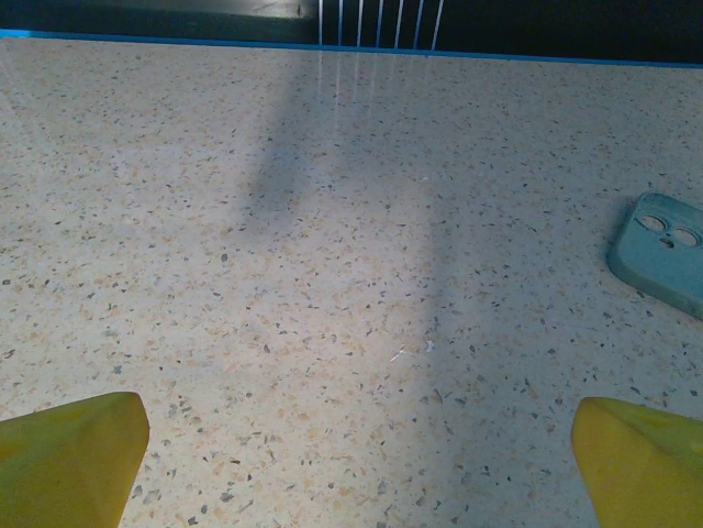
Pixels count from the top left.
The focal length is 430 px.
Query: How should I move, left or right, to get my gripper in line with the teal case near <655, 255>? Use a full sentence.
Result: Measured against the claw, the teal case near <655, 255> lies right.
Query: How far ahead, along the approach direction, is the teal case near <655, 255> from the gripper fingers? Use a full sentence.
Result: Ignoring sideways offset, the teal case near <655, 255> is ahead of the fingertips along the gripper's pointing direction by 14.4 centimetres.
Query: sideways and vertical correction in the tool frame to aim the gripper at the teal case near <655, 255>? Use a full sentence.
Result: To line the gripper up with the teal case near <655, 255> in its own frame, it should move 16.3 centimetres to the right and 2.9 centimetres down.
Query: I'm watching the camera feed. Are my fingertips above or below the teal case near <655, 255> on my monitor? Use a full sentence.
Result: In the shot, the fingertips are below the teal case near <655, 255>.
